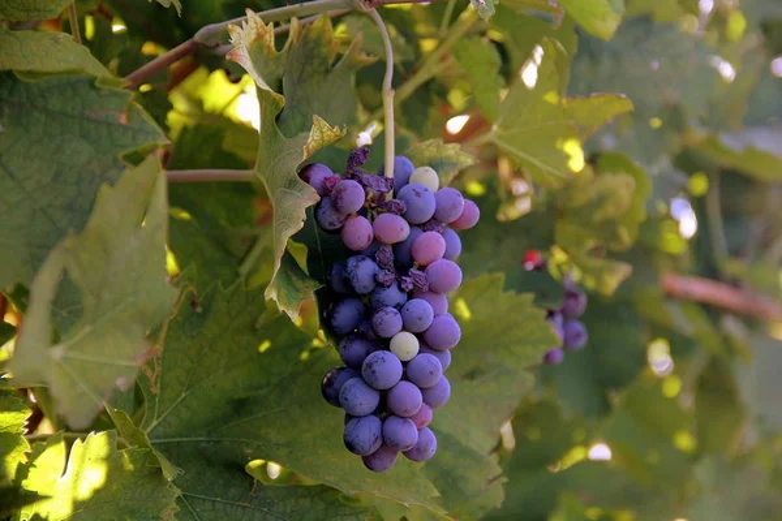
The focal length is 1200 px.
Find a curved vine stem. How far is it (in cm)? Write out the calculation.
Position in the image: (387, 93)
Endpoints: (376, 9), (391, 177)
Span in pixels = √((391 − 376)² + (177 − 9)²) = 169 px
True span ≈ 7.4 cm
Depth = focal length × true span / span in pixels = 1200 × 7.4 / 169 = 52.5 cm
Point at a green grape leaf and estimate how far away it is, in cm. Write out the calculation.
Position in the image: (254, 405)
Endpoints: (166, 340), (437, 507)
Span in pixels = √((437 − 166)² + (507 − 340)²) = 318 px
True span ≈ 14.4 cm
Depth = focal length × true span / span in pixels = 1200 × 14.4 / 318 = 54.3 cm
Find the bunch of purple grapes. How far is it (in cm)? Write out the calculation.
Position in the image: (390, 302)
Endpoints: (390, 466), (395, 159)
Span in pixels = √((395 − 390)² + (466 − 159)²) = 307 px
True span ≈ 12.7 cm
Depth = focal length × true span / span in pixels = 1200 × 12.7 / 307 = 49.6 cm
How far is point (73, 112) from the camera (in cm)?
49.0
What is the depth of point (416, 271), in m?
0.500
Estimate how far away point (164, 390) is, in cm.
54.0
